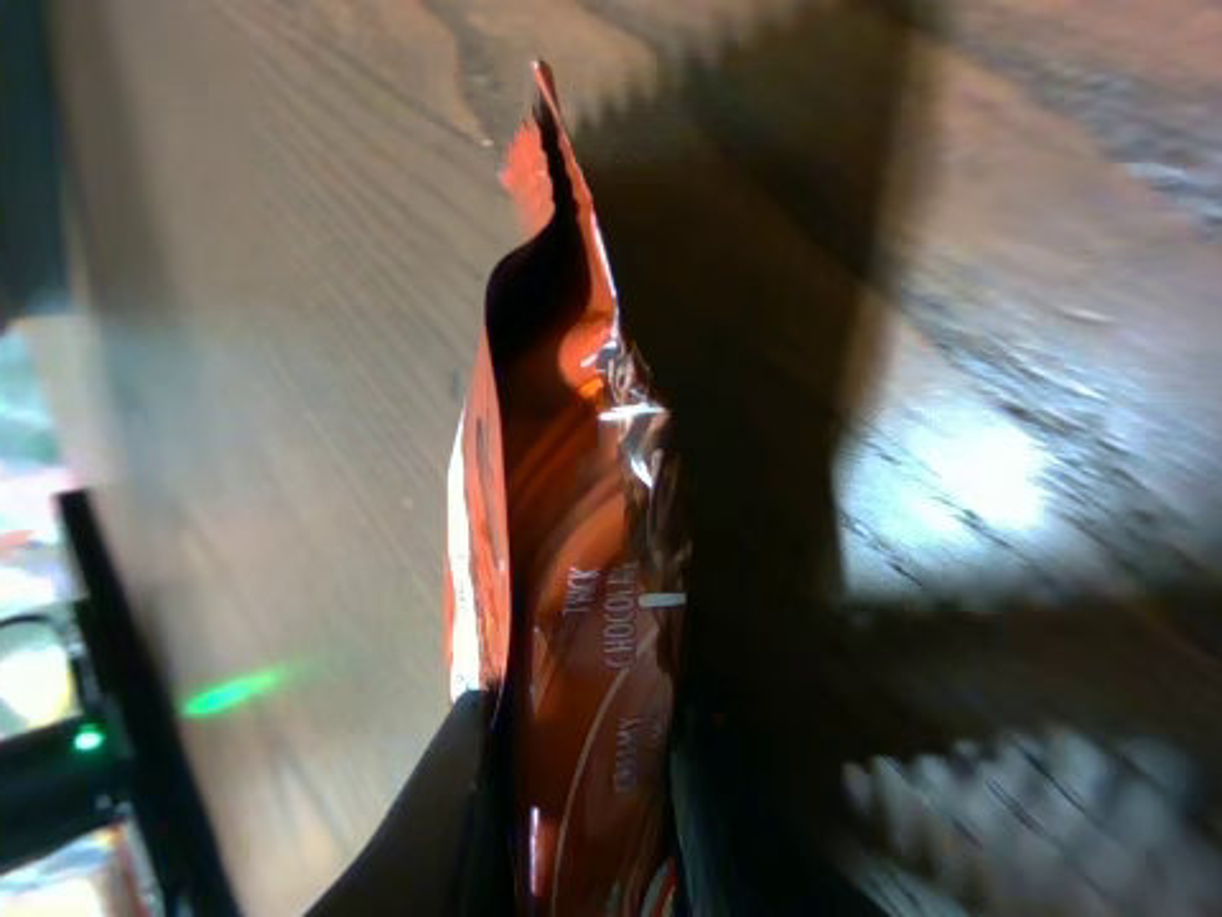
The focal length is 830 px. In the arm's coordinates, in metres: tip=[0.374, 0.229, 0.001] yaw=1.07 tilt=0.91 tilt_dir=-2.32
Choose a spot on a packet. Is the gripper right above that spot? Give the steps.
Packet: at (566, 546)
Going straight down, the gripper lands at: (662, 714)
Error right in the picture ≈ 0.009 m (as if seen from straight overhead; perspective puts the point's pixel left of the landing spot)
Error up in the picture ≈ 0.030 m
Picture right, in the arm's axes = (cos(yaw), sin(yaw)) = (cos(1.07), sin(1.07)) = (0.480, 0.877)
Picture up, in the arm's axes = (-sin(yaw), cos(yaw)) = (-0.877, 0.480)
Move = error right · picture right + error up · picture up = 0.009 · (0.480, 0.877) + 0.030 · (-0.877, 0.480) = (-0.022, 0.022) m
Goal = tip + move = (0.374, 0.229) + (-0.022, 0.022) = (0.352, 0.251) m
Length of the move = √((-0.022)² + 0.022²) = 0.031 m
Lined up (within 0.02 m)? 0.031 ≥ 0.02, so no
